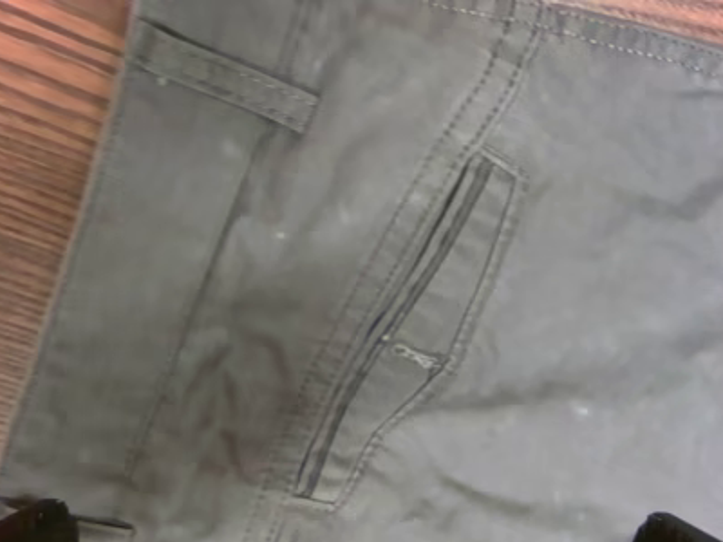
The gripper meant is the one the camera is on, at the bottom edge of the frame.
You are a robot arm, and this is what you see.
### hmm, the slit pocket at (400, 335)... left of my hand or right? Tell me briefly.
Right.

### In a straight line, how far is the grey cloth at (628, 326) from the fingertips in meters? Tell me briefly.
Around 0.17 m, I'd say.

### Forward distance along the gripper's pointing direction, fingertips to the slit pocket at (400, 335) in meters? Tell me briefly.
About 0.12 m.

